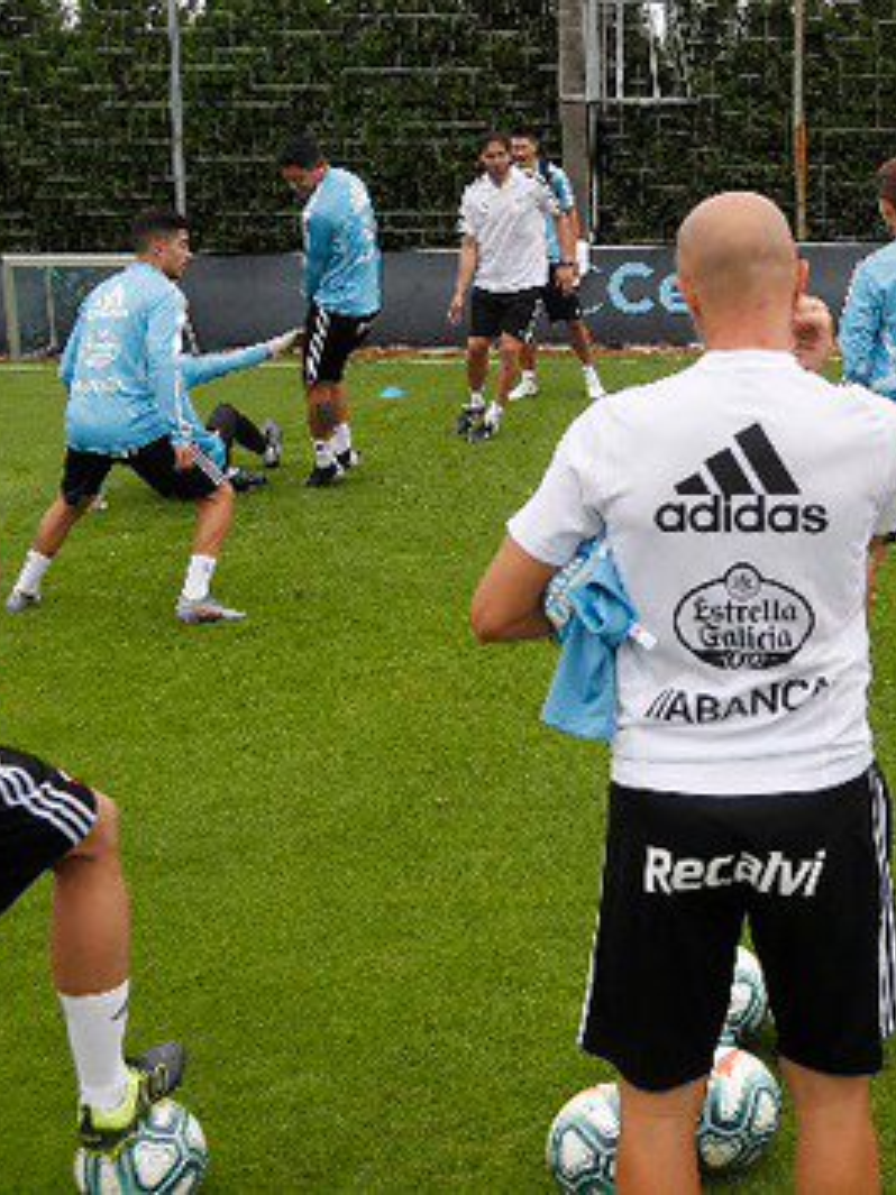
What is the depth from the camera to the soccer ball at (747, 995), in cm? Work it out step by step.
Edge pixels: (750, 948), (734, 1044)
True size across the view ≈ 25.1 cm
Apparent size = √((750 − 734)² + (1044 − 948)²) = 97 px
Focal length ≈ 2060 px
Depth = focal length × true size ÷ apparent size = 2060 × 25.1 ÷ 97 = 533.1 cm
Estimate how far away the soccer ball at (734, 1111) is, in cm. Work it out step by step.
Edge pixels: (748, 1050), (719, 1177)
True size across the view ≈ 30.0 cm
Apparent size = √((748 − 719)² + (1177 − 1050)²) = 130 px
Depth = focal length × true size ÷ apparent size = 2060 × 30.0 ÷ 130 = 475.4 cm
